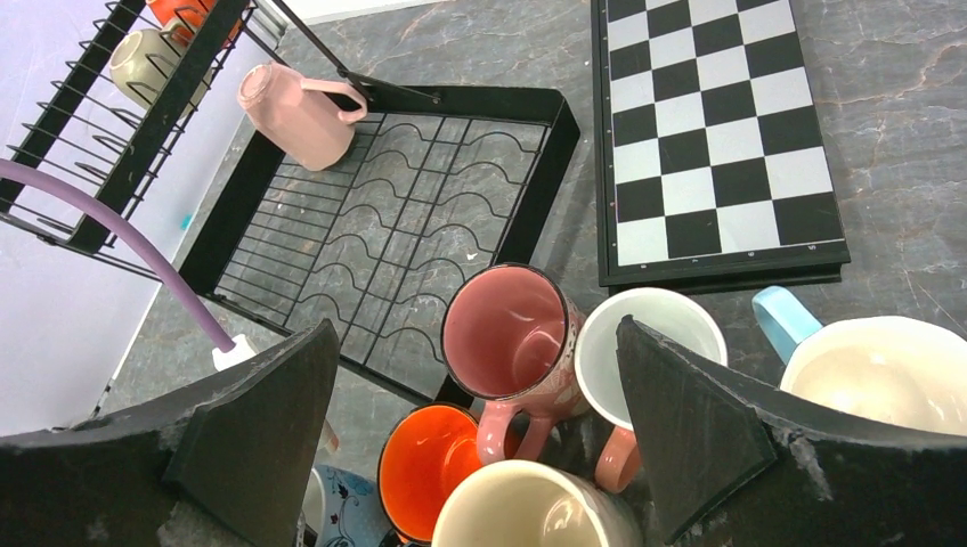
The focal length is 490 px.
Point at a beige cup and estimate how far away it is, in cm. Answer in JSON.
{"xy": [146, 56], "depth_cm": 36.2}
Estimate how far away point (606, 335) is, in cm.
29.8
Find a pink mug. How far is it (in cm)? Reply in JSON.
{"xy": [512, 321], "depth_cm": 38.0}
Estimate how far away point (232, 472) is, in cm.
8.6
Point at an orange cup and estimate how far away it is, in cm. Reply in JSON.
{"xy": [428, 458], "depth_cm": 36.5}
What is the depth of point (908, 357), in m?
0.221
